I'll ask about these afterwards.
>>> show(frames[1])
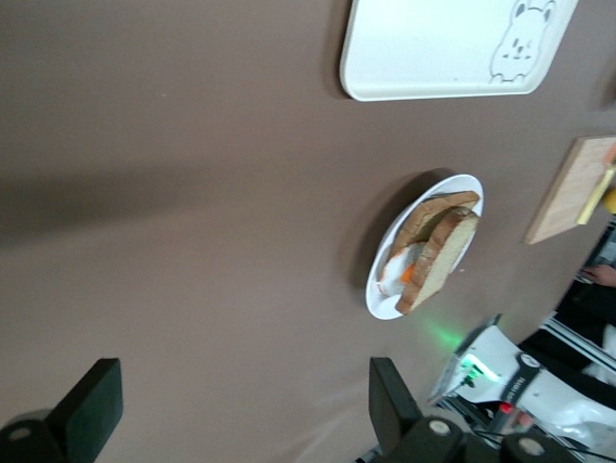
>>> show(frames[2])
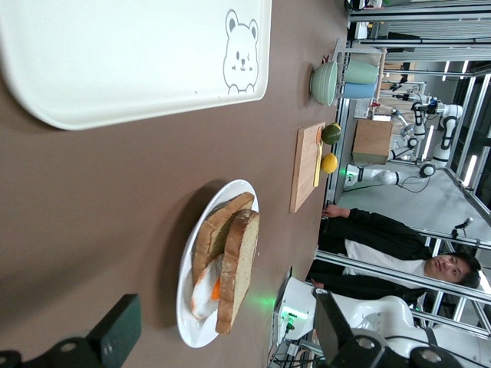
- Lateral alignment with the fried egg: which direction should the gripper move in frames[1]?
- Right
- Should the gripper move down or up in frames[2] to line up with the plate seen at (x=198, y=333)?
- Down
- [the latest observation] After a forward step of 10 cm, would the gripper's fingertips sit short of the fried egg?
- Yes
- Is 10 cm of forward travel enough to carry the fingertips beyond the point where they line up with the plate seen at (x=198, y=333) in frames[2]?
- No
